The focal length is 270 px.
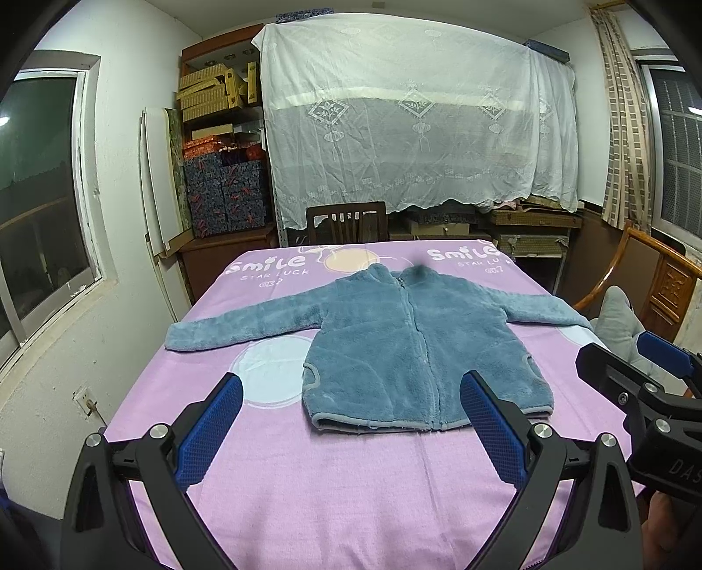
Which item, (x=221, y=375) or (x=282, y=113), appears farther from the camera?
(x=282, y=113)

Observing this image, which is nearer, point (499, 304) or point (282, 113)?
point (499, 304)

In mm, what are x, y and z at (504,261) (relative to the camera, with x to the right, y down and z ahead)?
(466, -112, 730)

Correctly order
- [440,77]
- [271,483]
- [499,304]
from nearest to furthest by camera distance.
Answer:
[271,483], [499,304], [440,77]

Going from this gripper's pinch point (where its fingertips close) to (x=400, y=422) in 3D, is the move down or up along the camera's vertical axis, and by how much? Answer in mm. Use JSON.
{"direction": "down", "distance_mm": 108}

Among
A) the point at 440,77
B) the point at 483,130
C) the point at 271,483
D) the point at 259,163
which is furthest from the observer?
the point at 259,163

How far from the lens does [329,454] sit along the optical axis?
26.2 centimetres

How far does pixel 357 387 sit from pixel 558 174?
1671 millimetres

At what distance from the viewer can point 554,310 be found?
0.462m

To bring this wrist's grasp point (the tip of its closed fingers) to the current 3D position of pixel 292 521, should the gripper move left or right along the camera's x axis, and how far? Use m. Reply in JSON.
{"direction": "left", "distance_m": 0.057}

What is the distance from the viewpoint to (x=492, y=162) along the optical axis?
1.181 meters

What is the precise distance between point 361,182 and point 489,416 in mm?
1304

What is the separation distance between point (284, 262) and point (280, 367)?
0.441 meters

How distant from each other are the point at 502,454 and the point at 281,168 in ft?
4.474

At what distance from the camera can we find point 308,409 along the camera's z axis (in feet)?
0.957

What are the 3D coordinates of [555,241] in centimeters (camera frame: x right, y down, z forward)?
(128.4, -35.3, 132.3)

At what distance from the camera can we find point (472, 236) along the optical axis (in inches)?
56.06

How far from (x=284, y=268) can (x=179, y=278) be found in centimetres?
111.4

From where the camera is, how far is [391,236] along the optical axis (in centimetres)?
146.2

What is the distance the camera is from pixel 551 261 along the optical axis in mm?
1471

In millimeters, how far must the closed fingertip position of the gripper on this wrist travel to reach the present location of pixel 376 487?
185

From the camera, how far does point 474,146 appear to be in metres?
1.151

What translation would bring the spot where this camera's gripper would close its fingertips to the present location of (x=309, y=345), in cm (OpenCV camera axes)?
(-7.1, 4.5, 31.0)

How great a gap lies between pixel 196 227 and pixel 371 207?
112.5 cm

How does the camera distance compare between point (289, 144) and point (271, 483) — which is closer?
point (271, 483)

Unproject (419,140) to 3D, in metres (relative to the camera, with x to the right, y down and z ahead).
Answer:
(0.333, -0.784, 1.147)

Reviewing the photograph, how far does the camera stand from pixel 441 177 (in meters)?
1.244
